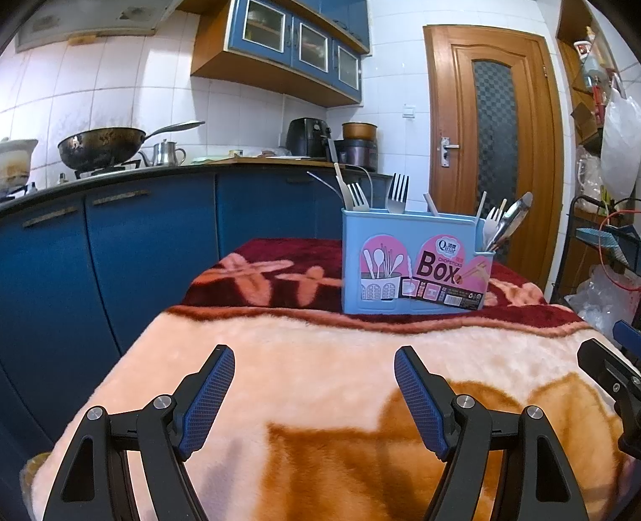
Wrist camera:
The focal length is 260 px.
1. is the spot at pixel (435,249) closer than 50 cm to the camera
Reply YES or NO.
YES
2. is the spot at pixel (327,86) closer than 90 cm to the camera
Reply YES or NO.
NO
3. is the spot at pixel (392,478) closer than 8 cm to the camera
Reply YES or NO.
NO
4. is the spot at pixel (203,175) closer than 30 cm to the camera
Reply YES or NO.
NO
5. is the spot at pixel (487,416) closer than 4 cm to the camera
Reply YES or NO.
NO
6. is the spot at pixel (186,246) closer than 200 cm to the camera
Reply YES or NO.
YES
